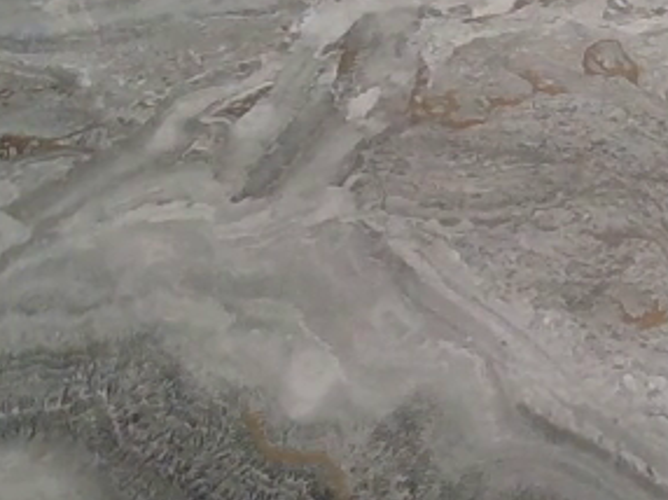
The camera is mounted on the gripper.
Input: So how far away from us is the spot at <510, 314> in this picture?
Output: 179 millimeters
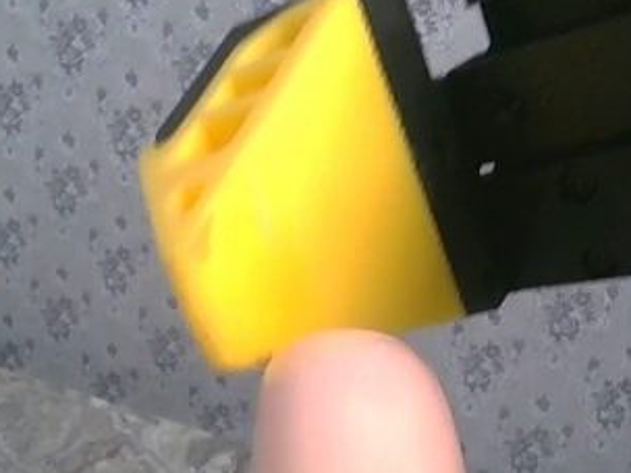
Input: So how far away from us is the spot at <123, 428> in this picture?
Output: 688 millimeters
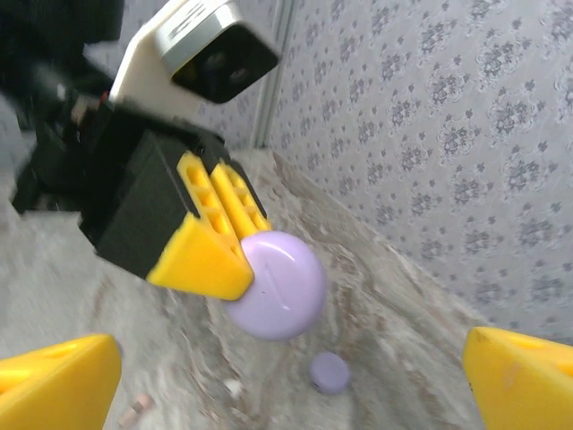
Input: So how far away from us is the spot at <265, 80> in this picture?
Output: 887 millimeters
